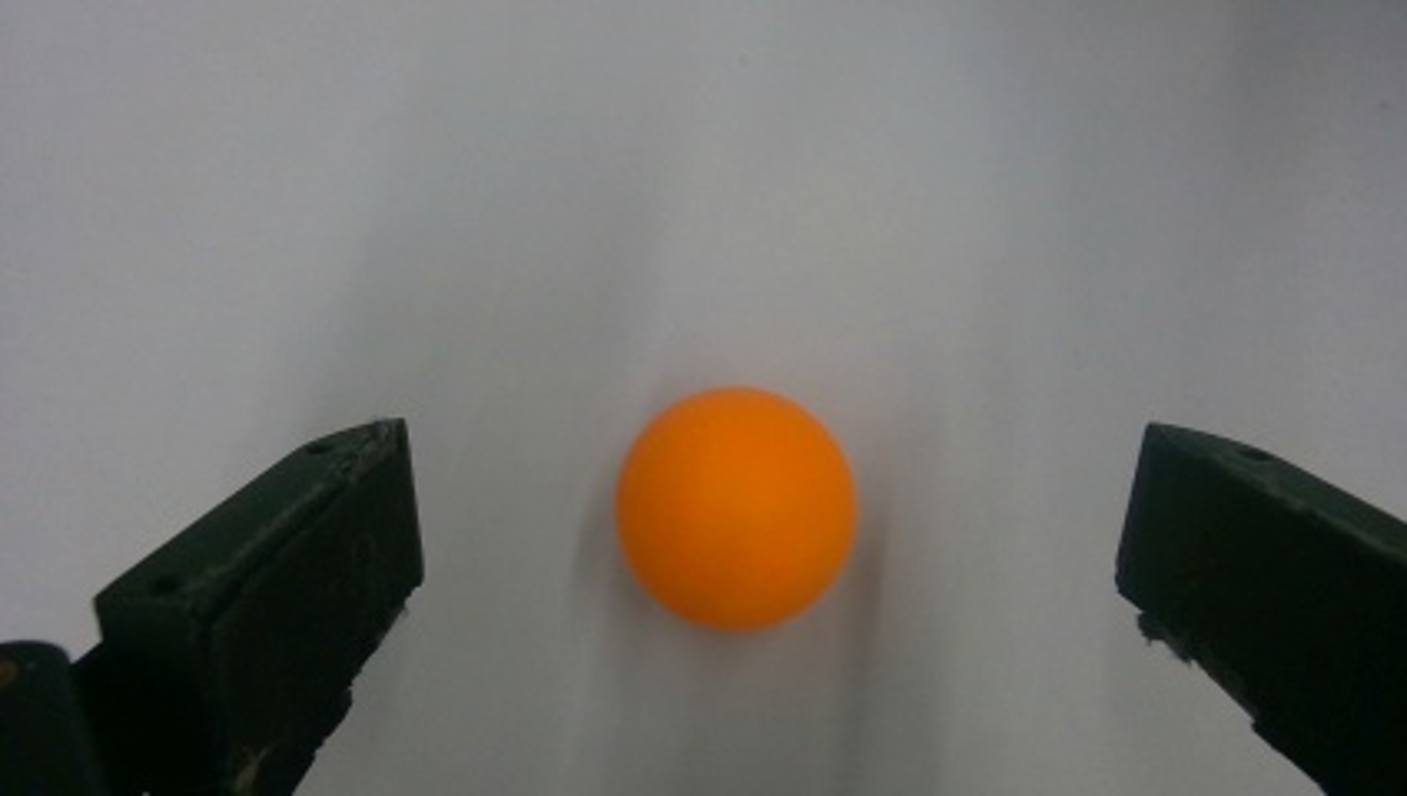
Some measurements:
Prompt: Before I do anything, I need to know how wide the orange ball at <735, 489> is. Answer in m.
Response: 0.037 m.

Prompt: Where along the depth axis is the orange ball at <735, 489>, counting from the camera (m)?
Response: 0.106 m.

